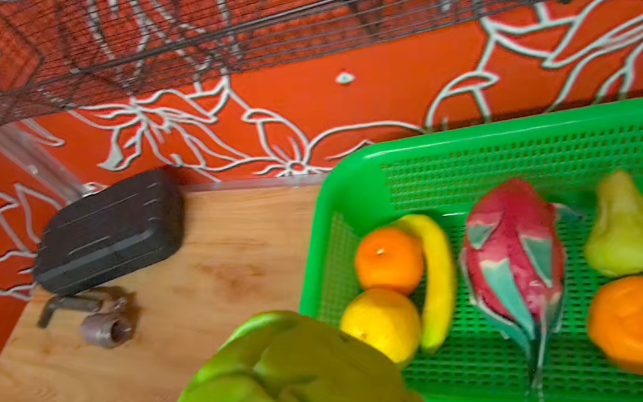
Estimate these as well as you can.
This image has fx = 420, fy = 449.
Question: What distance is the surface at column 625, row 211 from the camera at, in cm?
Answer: 36.9

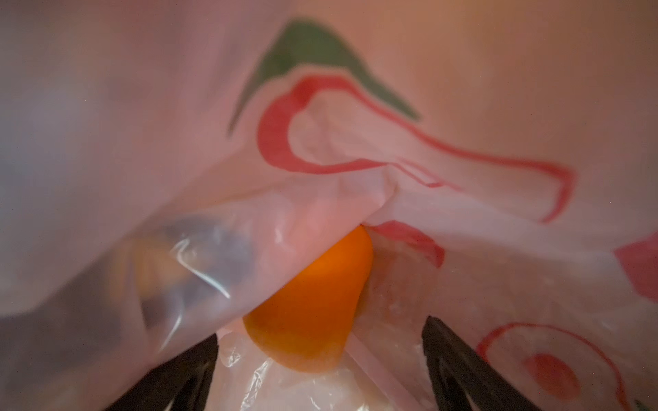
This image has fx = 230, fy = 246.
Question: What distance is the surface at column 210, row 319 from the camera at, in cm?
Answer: 9.1

